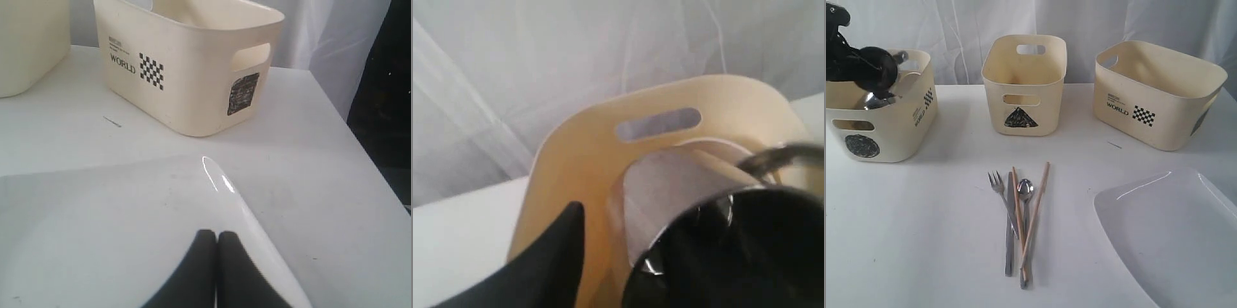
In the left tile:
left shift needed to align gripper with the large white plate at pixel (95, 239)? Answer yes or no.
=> yes
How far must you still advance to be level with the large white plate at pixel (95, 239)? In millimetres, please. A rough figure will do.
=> 173 mm
